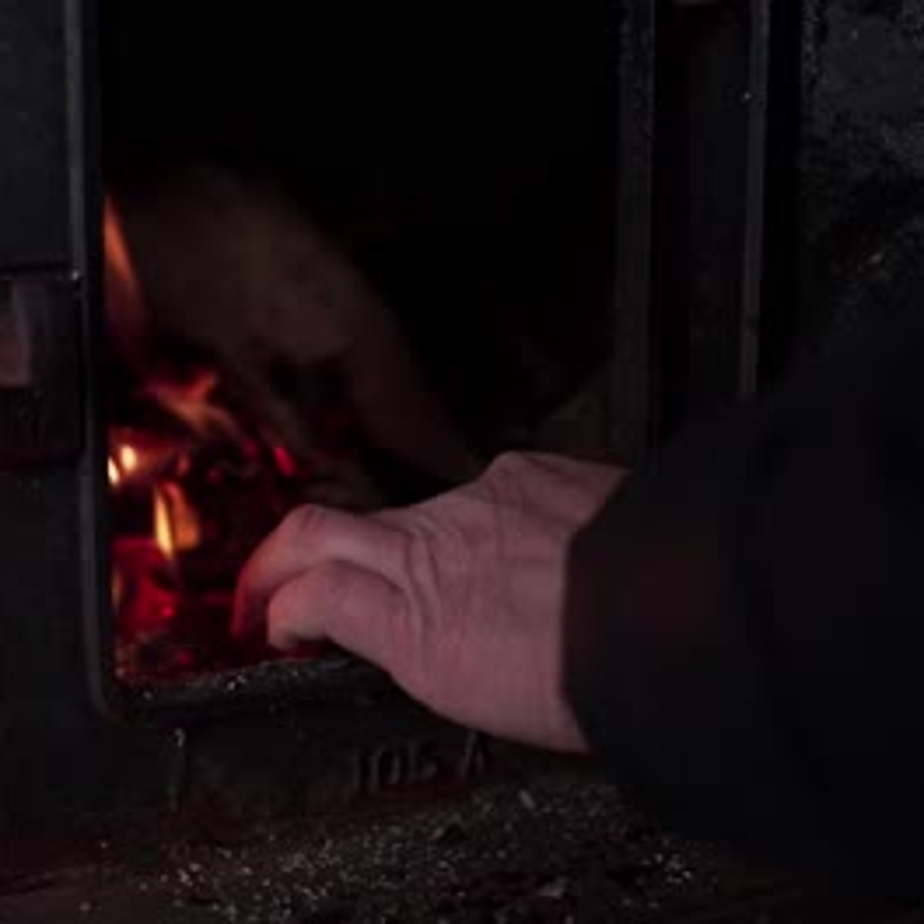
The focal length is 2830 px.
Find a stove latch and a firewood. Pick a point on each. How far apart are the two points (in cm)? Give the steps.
Stove latch: pixel (33, 369), depth ≈ 89.8 cm
Firewood: pixel (285, 323), depth ≈ 113.4 cm
Offset across the image ≈ 9.1 cm
Depth offset = 113.4 - 89.8 = 23.6 cm
Total distance = √(offset across the image² + depth offset²) = √(9.1² + 23.6²) = 25.3 cm
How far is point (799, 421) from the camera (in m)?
0.765
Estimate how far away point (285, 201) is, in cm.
115.9
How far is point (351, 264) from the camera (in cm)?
114.2
